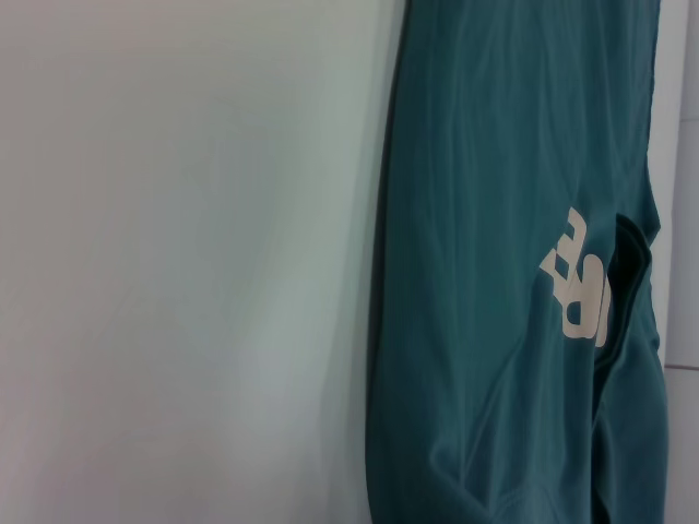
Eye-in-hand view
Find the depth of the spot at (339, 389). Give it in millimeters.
It's 165mm away.

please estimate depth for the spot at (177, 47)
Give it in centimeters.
I'd say 11cm.

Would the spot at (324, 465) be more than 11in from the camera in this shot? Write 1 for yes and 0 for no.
0

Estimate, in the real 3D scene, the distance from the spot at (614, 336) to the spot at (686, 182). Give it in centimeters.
They're about 70cm apart.

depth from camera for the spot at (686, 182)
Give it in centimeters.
Depth: 99cm.

